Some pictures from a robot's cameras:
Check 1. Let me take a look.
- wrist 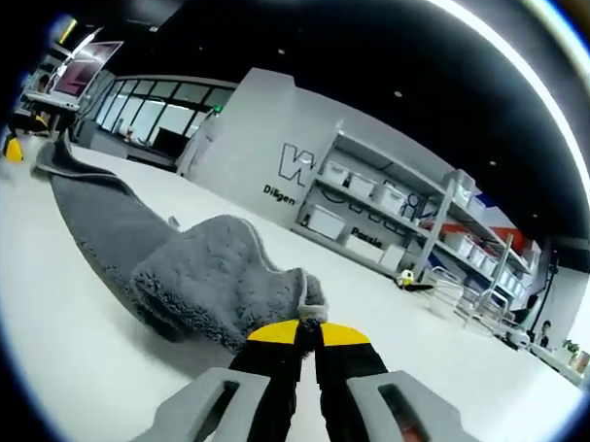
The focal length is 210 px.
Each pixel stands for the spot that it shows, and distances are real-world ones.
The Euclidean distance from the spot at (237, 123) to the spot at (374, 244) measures 2.53 meters.
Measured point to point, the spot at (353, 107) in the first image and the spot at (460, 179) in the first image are 1.82 meters apart.
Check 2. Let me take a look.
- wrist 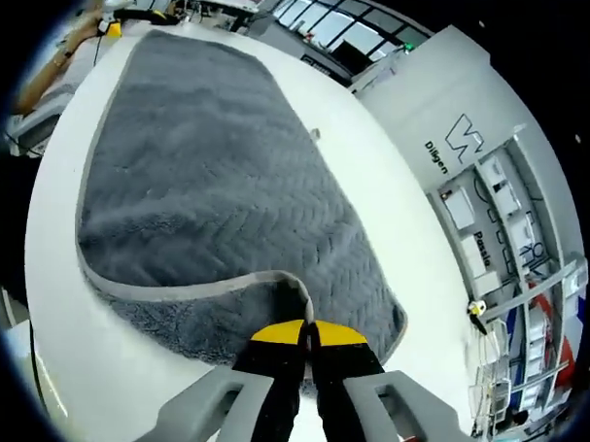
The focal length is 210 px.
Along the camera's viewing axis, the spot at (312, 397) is 0.12 meters out.
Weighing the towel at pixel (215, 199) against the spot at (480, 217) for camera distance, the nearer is the towel at pixel (215, 199).
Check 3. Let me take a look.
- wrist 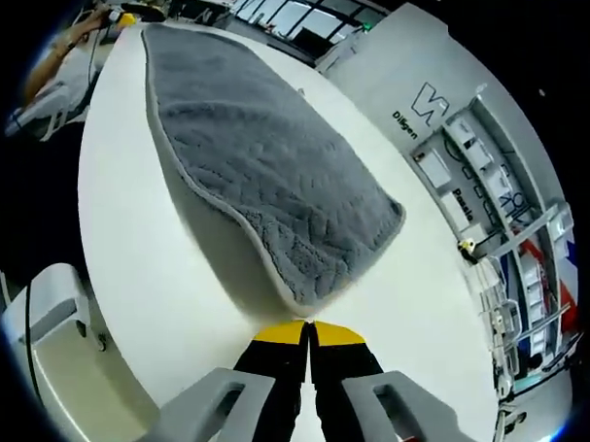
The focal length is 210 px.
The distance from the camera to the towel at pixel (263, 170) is 0.17 meters.
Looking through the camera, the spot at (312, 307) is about 0.12 meters away.
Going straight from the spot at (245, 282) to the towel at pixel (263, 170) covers 0.10 meters.
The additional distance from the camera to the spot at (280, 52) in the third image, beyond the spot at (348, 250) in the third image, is 0.63 meters.
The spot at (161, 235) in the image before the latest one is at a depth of 0.13 meters.
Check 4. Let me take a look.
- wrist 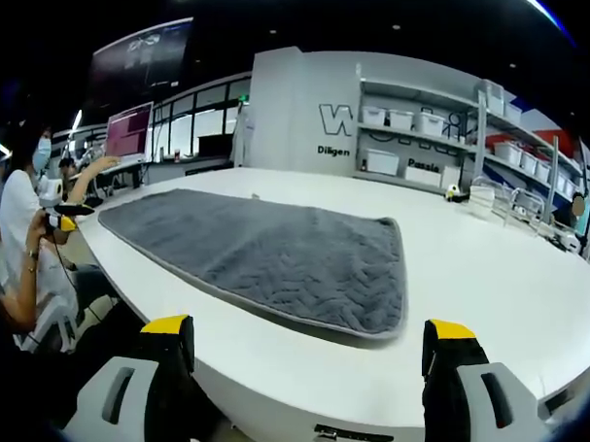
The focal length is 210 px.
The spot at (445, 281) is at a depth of 0.22 meters.
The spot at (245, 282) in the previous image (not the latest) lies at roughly 0.12 meters from the camera.
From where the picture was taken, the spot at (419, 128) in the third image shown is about 2.11 meters away.
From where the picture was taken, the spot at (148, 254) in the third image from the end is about 0.11 meters away.
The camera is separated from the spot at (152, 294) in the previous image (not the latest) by 0.08 meters.
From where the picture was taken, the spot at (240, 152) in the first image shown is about 2.66 meters away.
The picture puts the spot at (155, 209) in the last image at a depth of 0.43 meters.
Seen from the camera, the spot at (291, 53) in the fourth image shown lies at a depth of 2.37 meters.
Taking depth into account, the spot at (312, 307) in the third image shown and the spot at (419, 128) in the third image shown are 2.83 meters apart.
